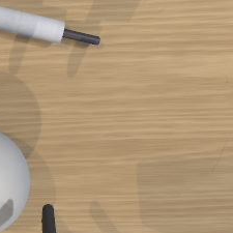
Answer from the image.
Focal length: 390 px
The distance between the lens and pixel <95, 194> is 232mm.
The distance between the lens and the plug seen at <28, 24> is 170mm.
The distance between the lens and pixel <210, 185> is 244mm.
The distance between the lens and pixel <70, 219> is 237mm.
